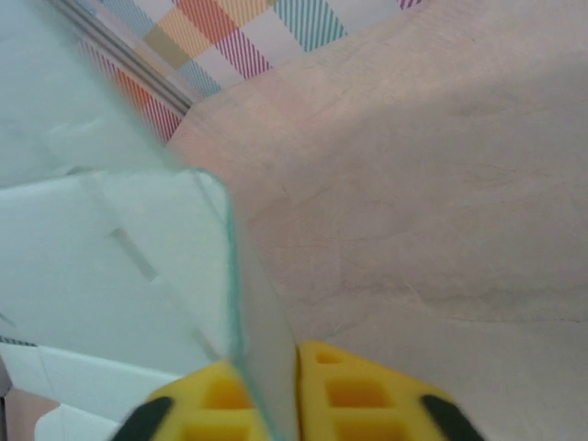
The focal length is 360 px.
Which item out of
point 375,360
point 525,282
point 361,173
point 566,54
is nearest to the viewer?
point 525,282

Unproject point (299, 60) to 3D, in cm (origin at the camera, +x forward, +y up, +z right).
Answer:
(55.8, 25.1, 1.4)

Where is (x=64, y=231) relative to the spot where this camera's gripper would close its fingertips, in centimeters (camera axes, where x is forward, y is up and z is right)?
(2.5, 3.2, -7.5)

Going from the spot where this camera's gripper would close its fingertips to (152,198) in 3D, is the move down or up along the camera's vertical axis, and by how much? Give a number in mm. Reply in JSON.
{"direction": "up", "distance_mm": 41}

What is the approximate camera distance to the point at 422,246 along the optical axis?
242 mm

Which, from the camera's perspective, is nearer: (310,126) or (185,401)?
(185,401)

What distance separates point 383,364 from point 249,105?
48.9cm

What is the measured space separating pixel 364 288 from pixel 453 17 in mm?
288

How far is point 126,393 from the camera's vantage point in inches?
7.21

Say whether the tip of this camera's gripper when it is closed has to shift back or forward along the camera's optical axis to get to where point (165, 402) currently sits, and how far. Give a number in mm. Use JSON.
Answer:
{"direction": "back", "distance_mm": 31}

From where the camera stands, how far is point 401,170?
0.29 metres

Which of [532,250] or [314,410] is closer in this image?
[314,410]

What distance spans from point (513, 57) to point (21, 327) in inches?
14.83

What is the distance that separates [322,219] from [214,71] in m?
0.54

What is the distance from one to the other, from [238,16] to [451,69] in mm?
395

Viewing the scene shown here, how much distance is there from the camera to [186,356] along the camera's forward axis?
0.460 ft

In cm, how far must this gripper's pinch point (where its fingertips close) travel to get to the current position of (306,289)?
20.1

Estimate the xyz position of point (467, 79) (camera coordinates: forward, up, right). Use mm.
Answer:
(296, 118, 147)

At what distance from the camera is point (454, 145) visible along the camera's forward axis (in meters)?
0.27

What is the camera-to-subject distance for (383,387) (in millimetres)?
66

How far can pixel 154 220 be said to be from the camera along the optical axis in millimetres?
94

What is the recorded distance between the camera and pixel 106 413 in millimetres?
204

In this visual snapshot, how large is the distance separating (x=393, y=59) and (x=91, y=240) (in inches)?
14.50

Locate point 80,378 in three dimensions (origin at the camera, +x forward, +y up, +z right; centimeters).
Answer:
(19.8, -8.7, -11.6)

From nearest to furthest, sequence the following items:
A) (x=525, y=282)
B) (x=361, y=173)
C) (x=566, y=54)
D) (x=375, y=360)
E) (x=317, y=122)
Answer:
(x=525, y=282)
(x=375, y=360)
(x=566, y=54)
(x=361, y=173)
(x=317, y=122)

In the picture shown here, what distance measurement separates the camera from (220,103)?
712mm
